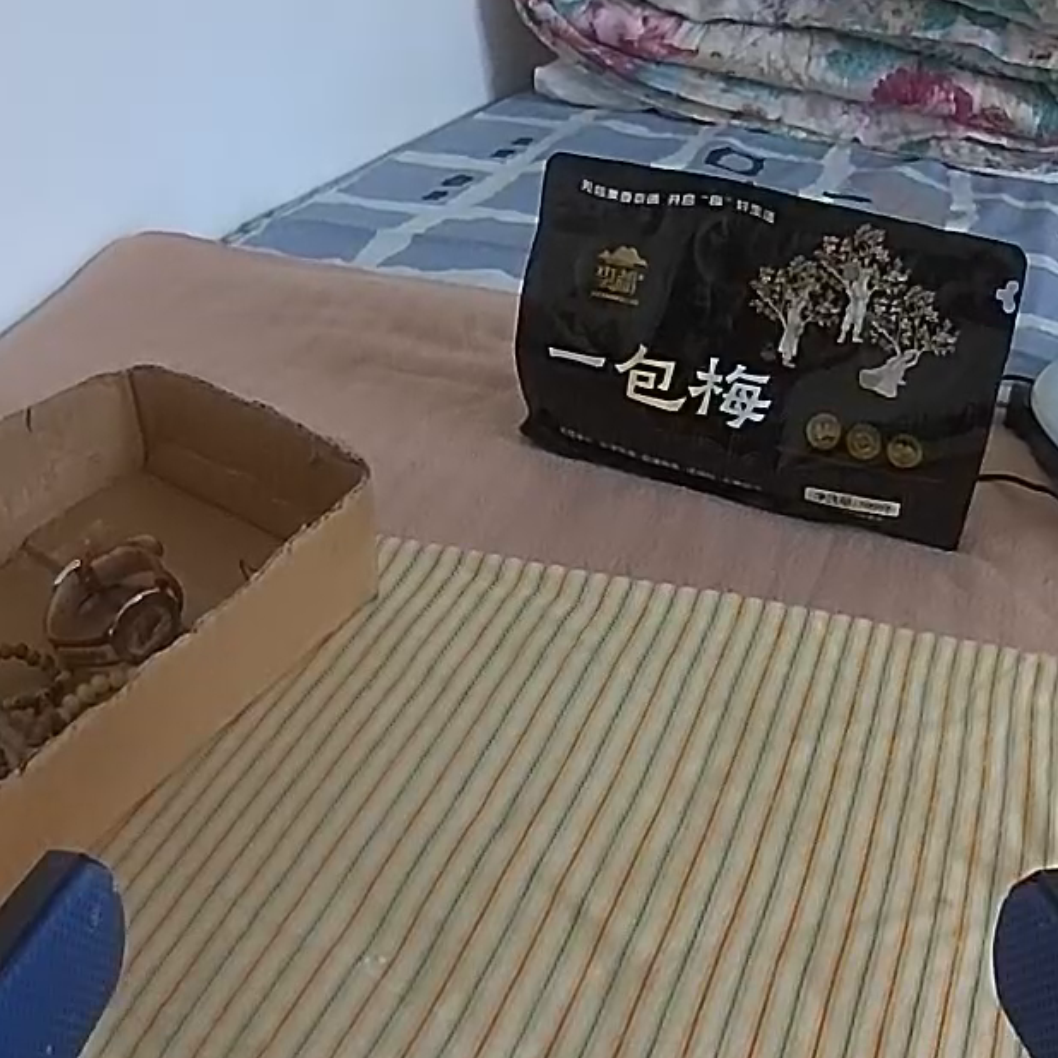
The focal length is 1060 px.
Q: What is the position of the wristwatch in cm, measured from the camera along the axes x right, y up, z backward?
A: (-18.4, -2.3, -42.3)
